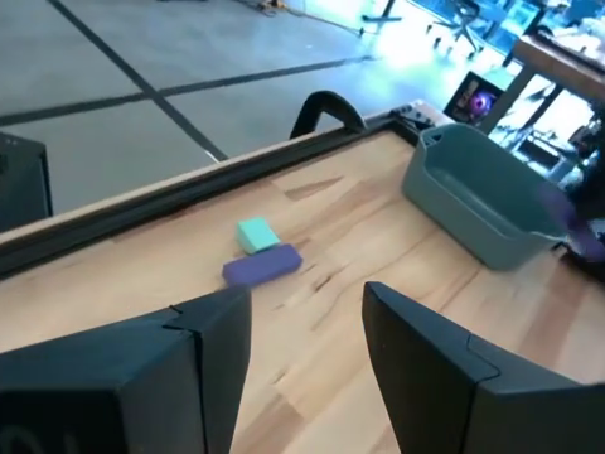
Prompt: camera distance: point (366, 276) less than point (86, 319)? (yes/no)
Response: no

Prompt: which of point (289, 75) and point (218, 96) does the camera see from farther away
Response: Looks like point (289, 75).

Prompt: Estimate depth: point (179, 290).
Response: The camera is 33.6 cm from point (179, 290).

